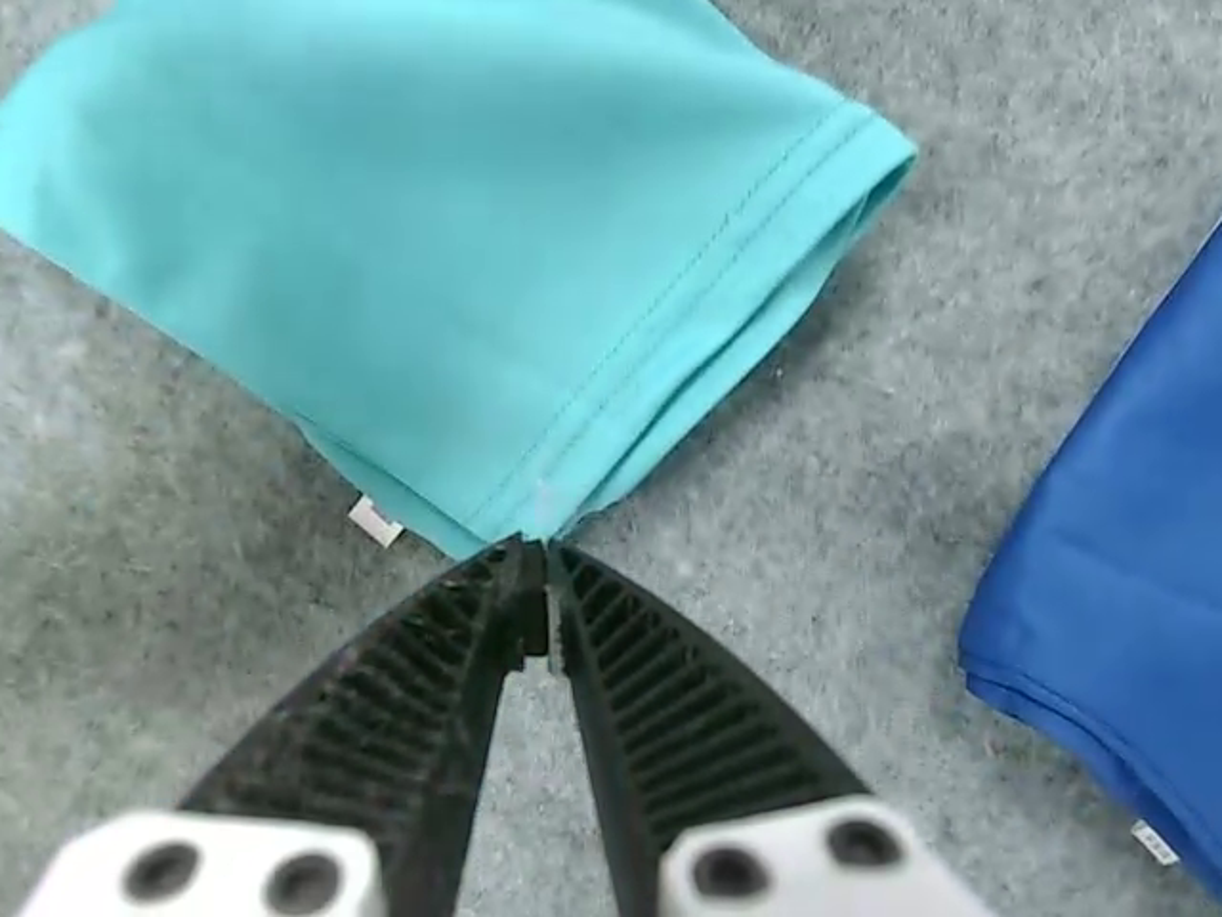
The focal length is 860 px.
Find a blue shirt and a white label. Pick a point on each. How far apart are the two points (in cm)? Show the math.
Blue shirt: at (1127, 575), depth ~ 21.8 cm
White label: at (373, 518), depth ~ 23.6 cm
Difference in the image plane ~ 19.4 cm
Depth difference = 23.6 - 21.8 = 1.8 cm
Distance = sqrt(difference in the image plane**2 + depth difference**2) = sqrt(19.4**2 + 1.8**2) = 19.5 cm
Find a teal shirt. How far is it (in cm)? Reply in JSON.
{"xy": [480, 251], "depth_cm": 21.4}
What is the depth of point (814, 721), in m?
0.238
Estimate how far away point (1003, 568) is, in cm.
22.3
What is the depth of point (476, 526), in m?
0.217
